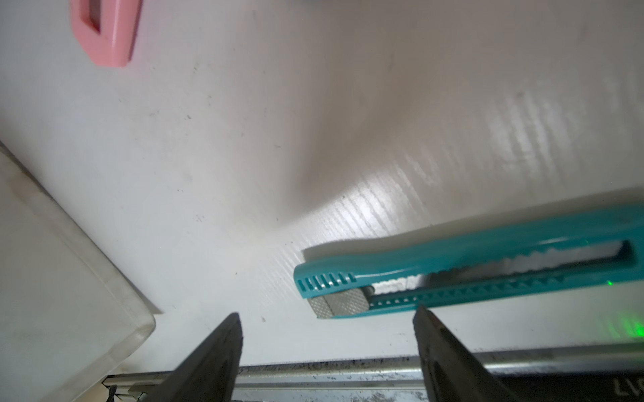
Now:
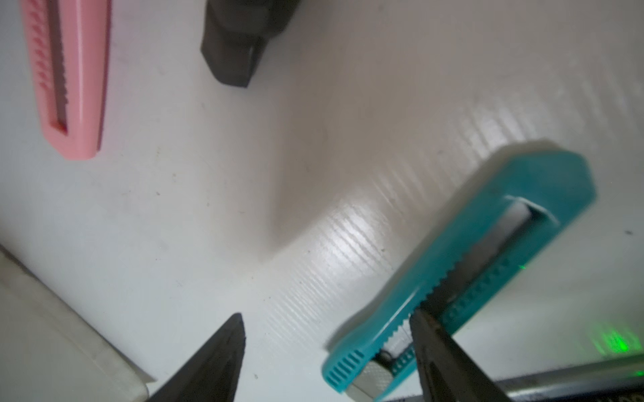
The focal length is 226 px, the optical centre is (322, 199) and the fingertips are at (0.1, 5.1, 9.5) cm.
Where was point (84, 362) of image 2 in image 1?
[96, 285]
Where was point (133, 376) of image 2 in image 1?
[141, 306]
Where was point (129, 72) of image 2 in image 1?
out of view
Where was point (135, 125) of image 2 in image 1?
[174, 33]
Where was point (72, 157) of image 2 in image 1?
[102, 63]
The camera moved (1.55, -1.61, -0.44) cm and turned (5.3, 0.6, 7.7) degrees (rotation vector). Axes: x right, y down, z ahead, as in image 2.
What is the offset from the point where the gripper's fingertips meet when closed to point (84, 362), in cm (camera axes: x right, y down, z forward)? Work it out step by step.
In image 1: (96, 285)
Lens distortion: small, but non-square pixels can throw off triangulation
Depth by eye ≈ 21.1 cm
Right of the camera ≈ -22.4 cm
Down from the camera ≈ 14.3 cm
From the fingertips = (right, down, depth) − fingertips = (-22.4, 14.3, 21.1) − (0.1, 5.1, 9.5) = (-22.5, 9.2, 11.6) cm
If I closed now, would that point be between the fingertips? no
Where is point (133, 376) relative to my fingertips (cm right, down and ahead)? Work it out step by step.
In image 1: (141, 306)
Lens distortion: small, but non-square pixels can throw off triangulation
Depth by eye ≈ 22.4 cm
Right of the camera ≈ -18.9 cm
Down from the camera ≈ 16.5 cm
From the fingertips = (right, down, depth) − fingertips = (-18.9, 16.5, 22.4) − (0.1, 5.1, 9.5) = (-19.0, 11.4, 12.9) cm
If I closed now, would that point be between the fingertips? no
